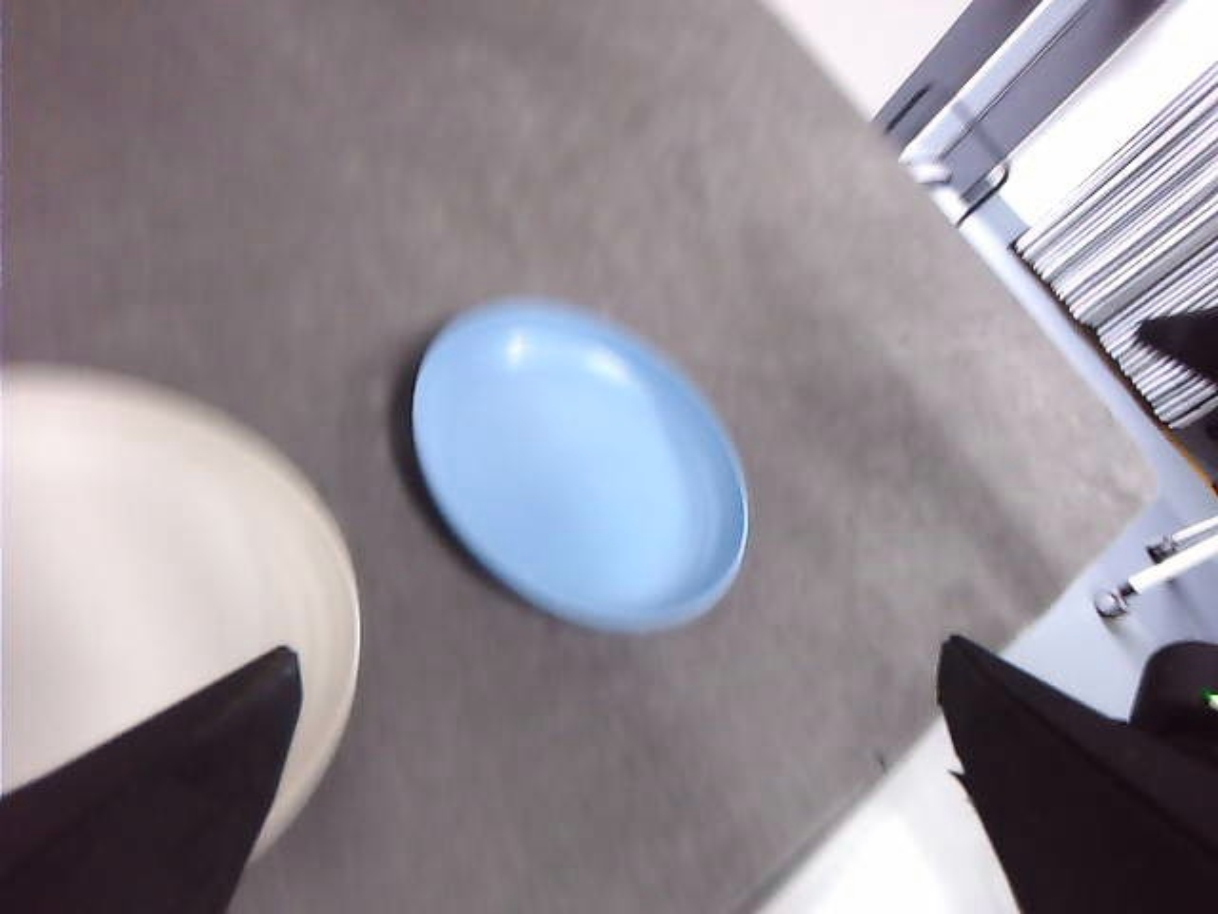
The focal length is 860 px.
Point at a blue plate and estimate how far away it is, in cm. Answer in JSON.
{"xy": [575, 463], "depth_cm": 48.0}
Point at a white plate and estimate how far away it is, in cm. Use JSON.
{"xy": [155, 574], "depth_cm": 33.5}
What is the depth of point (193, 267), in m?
0.422
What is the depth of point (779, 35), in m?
1.049
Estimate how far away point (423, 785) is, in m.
0.347
